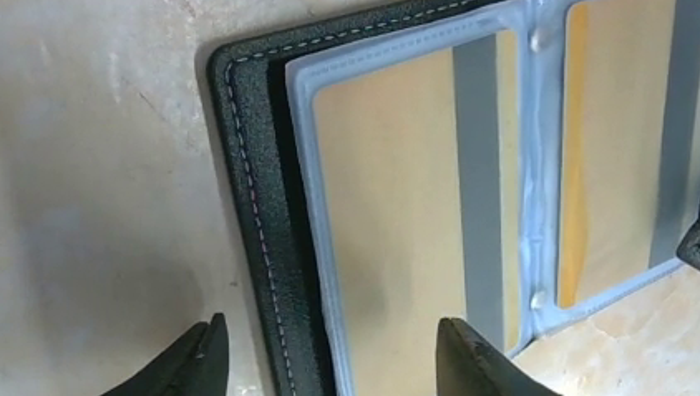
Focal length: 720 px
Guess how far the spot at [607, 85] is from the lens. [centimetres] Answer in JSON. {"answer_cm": 18.2}
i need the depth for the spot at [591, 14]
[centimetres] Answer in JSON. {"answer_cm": 17.3}
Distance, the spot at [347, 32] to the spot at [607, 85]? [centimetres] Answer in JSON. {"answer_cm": 7.8}
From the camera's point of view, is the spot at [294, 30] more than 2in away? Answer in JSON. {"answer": true}
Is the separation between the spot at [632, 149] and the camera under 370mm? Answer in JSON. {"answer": true}
